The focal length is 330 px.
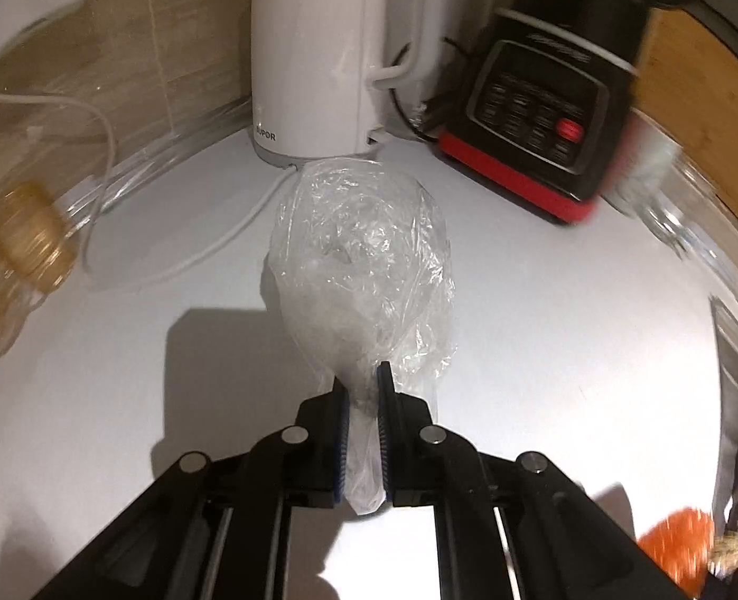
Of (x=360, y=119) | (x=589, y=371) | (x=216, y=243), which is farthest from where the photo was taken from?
(x=360, y=119)

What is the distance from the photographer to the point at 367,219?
12.8 cm

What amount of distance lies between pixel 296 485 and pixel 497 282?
0.216 meters

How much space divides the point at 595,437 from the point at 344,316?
19.6 centimetres

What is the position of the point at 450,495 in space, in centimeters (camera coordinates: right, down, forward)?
(1.7, 4.1, 5.8)

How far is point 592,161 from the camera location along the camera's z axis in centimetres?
22.9

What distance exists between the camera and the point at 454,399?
0.183 metres

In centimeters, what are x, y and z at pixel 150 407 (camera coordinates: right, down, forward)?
(-13.2, 6.6, 15.7)

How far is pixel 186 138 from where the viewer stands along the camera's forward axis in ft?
0.994

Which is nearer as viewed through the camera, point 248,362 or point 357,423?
point 357,423

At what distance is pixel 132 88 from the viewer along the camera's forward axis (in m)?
0.208

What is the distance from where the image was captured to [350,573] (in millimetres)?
121

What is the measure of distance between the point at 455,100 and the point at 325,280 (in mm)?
289

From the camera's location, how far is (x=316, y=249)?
0.125 metres

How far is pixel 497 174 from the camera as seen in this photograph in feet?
0.956

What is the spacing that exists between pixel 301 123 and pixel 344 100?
1.77 inches

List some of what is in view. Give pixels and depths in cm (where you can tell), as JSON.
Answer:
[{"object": "crumpled clear plastic bag", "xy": [363, 259]}, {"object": "white countertop", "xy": [551, 322], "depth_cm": 22.2}, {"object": "white electric kettle", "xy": [320, 53], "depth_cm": 20.6}]
